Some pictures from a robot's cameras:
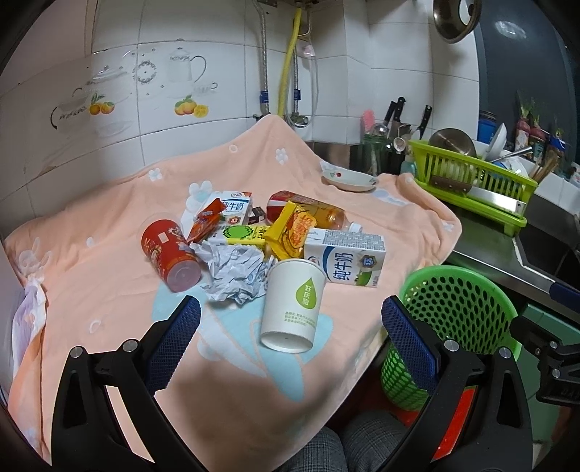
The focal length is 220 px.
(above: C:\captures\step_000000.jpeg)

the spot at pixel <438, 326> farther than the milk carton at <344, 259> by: 133 millimeters
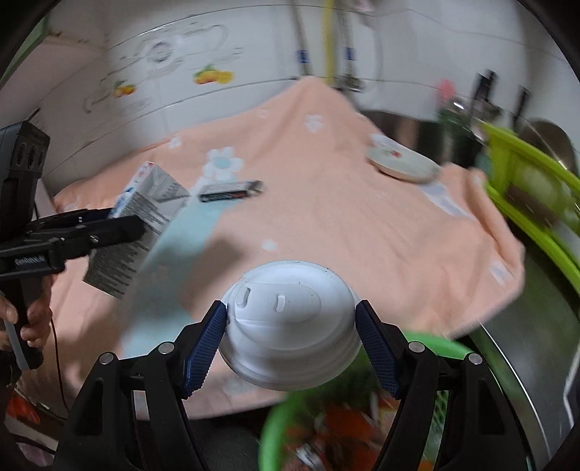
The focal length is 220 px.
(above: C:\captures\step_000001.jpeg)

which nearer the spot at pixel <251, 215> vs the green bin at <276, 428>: the green bin at <276, 428>
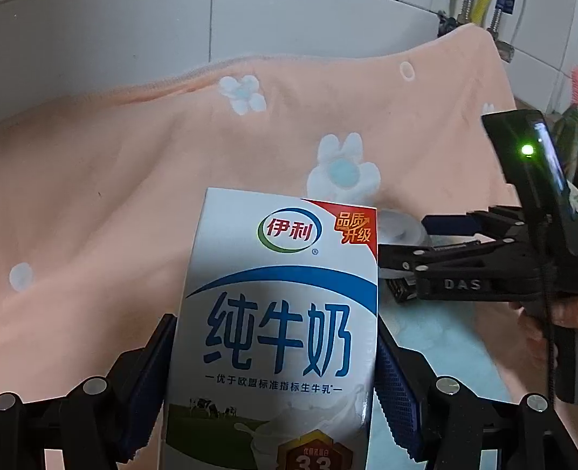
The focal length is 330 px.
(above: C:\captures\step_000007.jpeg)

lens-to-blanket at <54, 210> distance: 187 millimeters
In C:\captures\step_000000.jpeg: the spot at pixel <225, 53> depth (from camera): 458 millimeters
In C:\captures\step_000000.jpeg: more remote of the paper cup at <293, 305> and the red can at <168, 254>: the red can
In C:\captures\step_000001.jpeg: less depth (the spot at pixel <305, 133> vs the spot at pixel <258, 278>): the spot at pixel <258, 278>
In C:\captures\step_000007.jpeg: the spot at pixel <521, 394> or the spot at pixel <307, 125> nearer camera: the spot at pixel <521, 394>
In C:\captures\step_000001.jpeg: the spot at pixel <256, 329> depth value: 104 millimeters
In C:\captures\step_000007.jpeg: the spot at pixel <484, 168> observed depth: 392 millimeters
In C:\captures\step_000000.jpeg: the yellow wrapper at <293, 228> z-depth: 324 millimeters
